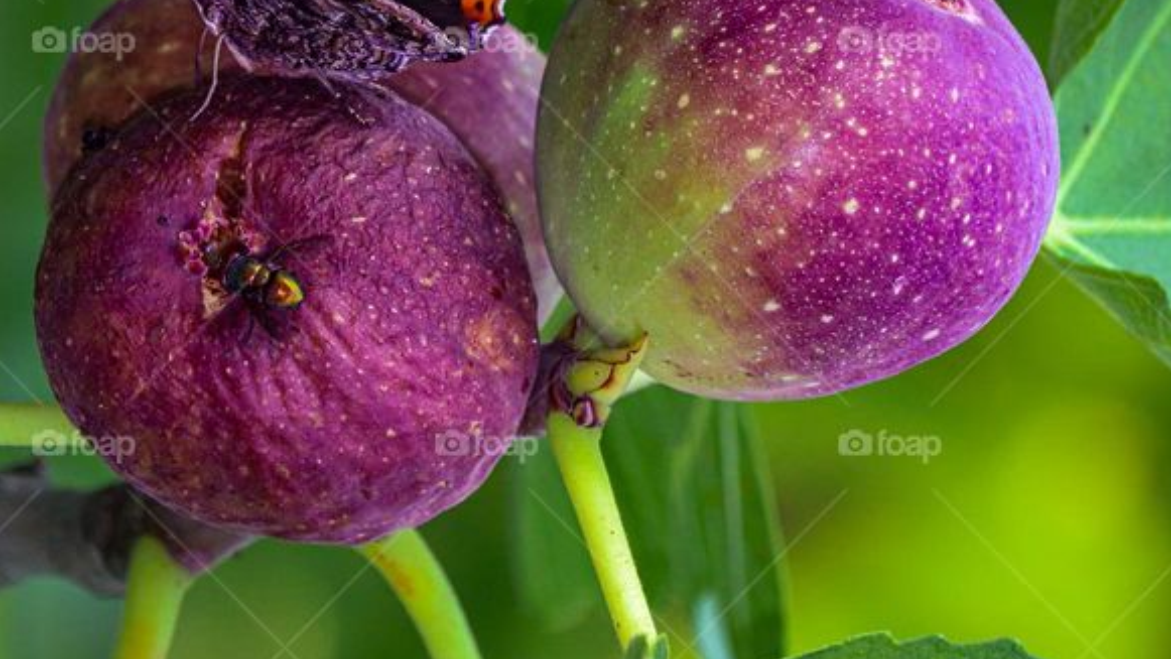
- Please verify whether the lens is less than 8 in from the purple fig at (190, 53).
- No.
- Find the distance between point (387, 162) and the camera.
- About 11.1 in.
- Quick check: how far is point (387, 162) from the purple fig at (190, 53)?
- About 1.2 in.
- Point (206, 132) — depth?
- About 11.1 in.
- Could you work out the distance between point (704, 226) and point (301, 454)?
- About 1.6 in.
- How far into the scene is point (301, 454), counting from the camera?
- About 10.8 in.
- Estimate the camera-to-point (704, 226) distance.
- About 11.0 in.
